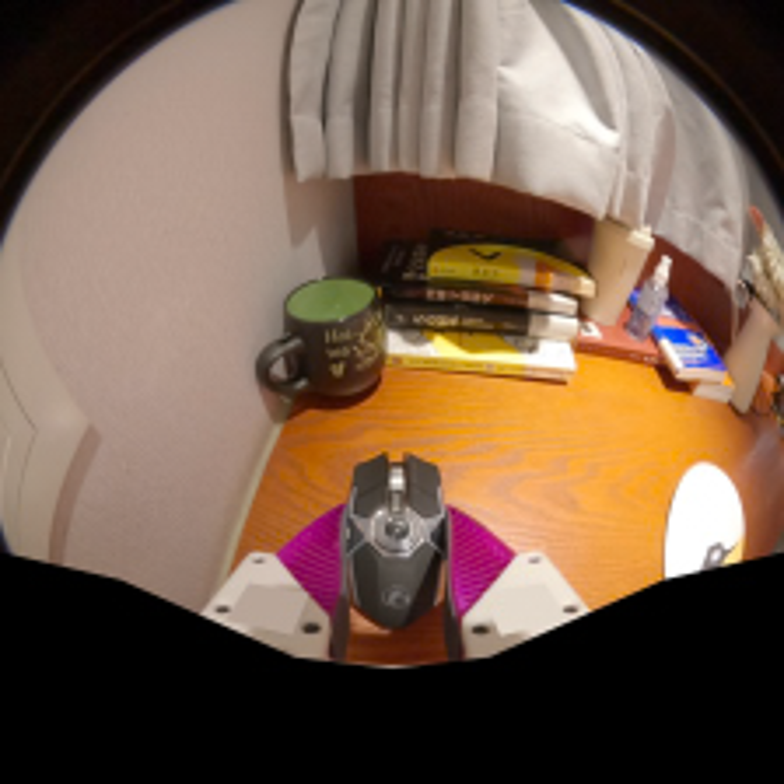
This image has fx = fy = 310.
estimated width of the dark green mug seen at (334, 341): 0.086 meters
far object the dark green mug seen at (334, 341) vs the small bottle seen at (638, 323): The small bottle
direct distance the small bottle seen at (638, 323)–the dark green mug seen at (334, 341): 0.405 meters
